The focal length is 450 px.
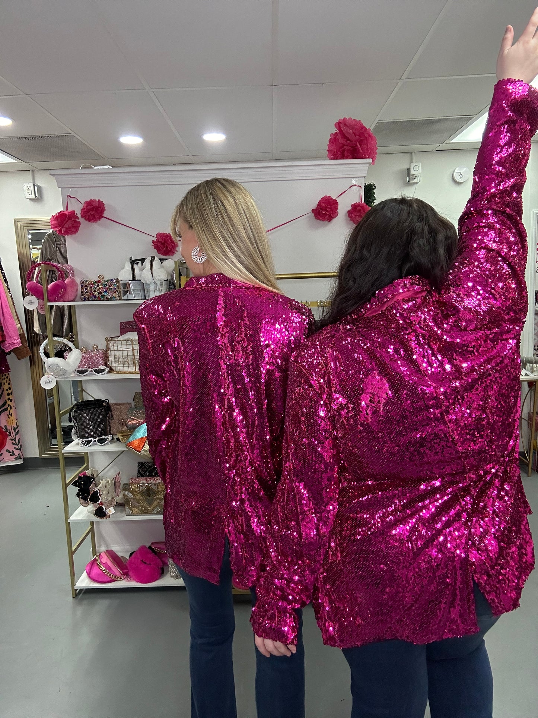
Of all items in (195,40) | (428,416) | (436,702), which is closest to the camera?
(428,416)

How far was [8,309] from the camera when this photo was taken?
3844mm

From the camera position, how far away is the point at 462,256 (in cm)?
81

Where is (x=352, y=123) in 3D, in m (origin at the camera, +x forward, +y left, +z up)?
(2.19, -0.41, 1.15)

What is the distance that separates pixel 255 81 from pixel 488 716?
9.21 feet

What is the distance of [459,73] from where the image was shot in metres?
2.50

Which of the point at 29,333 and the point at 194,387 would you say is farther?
the point at 29,333

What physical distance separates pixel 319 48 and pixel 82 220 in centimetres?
149

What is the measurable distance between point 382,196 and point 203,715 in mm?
4008

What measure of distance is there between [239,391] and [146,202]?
170 centimetres

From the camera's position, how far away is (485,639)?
2.09m

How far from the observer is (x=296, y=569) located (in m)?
0.80

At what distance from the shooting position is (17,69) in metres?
2.28

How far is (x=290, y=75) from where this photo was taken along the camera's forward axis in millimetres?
2426

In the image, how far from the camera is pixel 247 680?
1812 millimetres

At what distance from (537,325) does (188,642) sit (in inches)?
148

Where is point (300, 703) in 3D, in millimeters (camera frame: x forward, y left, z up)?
(1184, -83, -911)

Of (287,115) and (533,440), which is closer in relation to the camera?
(287,115)

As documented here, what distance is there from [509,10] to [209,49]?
1356 mm

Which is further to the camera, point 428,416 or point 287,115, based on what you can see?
point 287,115

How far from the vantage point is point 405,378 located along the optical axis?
2.39 ft

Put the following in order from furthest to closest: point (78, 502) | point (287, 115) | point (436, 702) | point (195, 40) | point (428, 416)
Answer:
point (78, 502) → point (287, 115) → point (195, 40) → point (436, 702) → point (428, 416)

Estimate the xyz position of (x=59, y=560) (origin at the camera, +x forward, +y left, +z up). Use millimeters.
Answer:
(2732, 1278, -1228)
